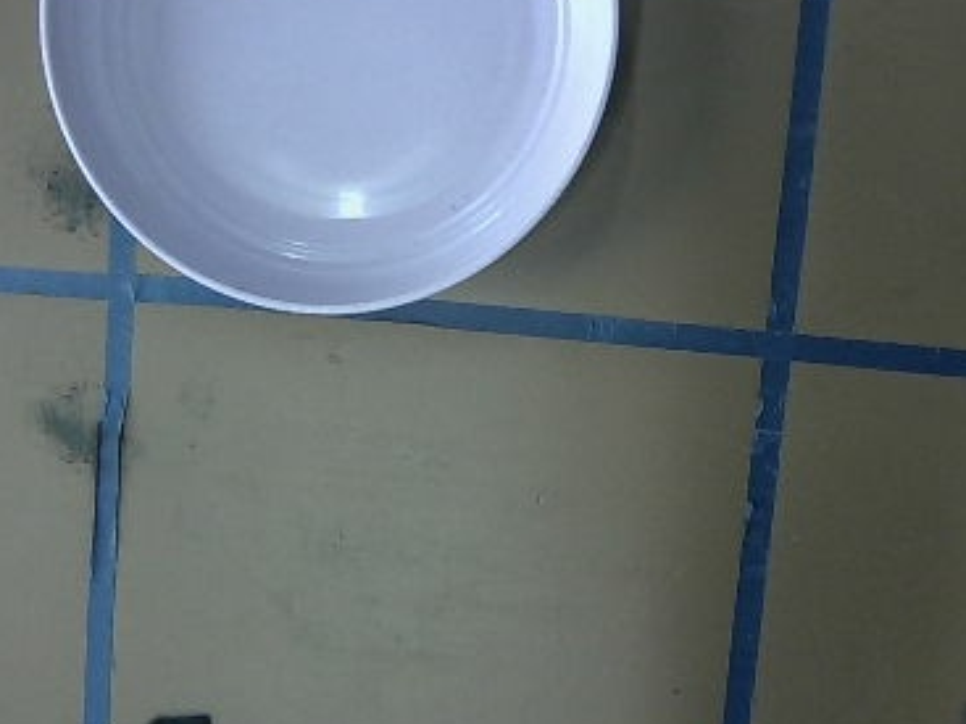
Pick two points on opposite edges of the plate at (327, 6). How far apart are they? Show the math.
Physical span ≈ 19.6 cm
Opposite edges: (40, 13), (614, 13)
Span in pixels = 614 − 40 = 574 px
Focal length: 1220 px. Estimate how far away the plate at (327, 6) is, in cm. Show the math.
Depth = focal length × physical span / span in pixels = 1220 × 19.6 / 574 = 41.7 cm
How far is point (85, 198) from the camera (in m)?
0.448
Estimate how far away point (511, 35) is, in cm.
42.4
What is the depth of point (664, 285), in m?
0.428
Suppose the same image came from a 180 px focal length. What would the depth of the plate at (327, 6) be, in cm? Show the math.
Depth = focal length × physical span / span in pixels = 180 × 19.6 / 574 = 6.1 cm
